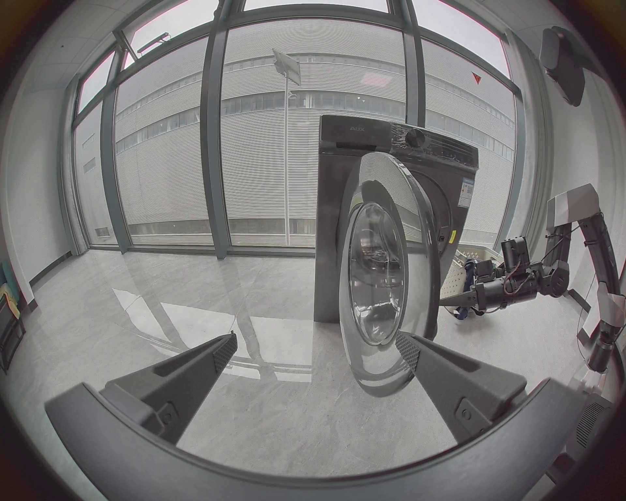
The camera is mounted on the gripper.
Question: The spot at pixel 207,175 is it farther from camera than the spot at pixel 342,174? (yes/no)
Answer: yes

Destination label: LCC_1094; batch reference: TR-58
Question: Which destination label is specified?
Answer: LCC_1094

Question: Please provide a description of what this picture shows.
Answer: A two-fingered gripper is positioned in front of a dark front-loading washing machine with its round door open, in a room with large windows and another robotic arm on the right.

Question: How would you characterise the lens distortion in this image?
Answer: The image shows strong fisheye distortion, with straight lines curving and the corners darkened.

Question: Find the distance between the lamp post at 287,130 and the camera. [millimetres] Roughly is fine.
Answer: 1049

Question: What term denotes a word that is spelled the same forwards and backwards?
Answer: A palindrome

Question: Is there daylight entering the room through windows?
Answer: Yes, there is.

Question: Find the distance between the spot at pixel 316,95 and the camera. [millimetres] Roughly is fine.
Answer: 931

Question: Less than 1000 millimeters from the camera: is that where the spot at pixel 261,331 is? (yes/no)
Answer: yes

